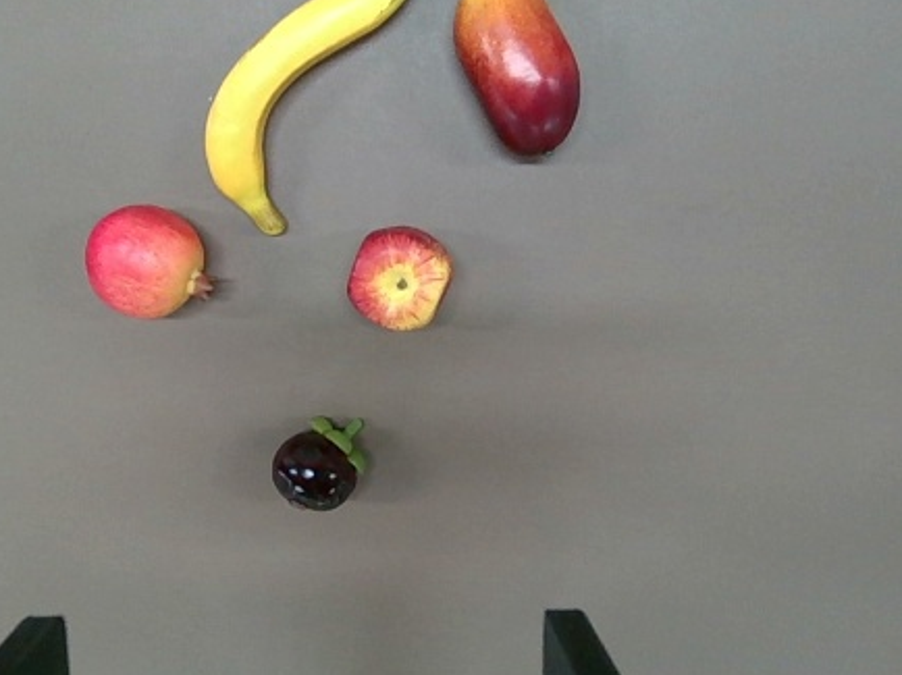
Width of the small dark fruit at (321,462) please. Answer in centimeters. Round it. Edge to edge, the small dark fruit at (321,462) spans 7 cm.
How broad is the apple at (400,277) in centimeters? Round it. For the apple at (400,277), the width is 6 cm.
If you stretched a string from the curved yellow banana at (348,11) straight to the small dark fruit at (321,462), how long would it be in centimeters? Round it. Measured in 3D, the distance from the curved yellow banana at (348,11) to the small dark fruit at (321,462) is 30 cm.
To pick up the pinkish-red round fruit at (144,254), how wide is it across in centimeters? Round it. Edge to edge, the pinkish-red round fruit at (144,254) spans 8 cm.
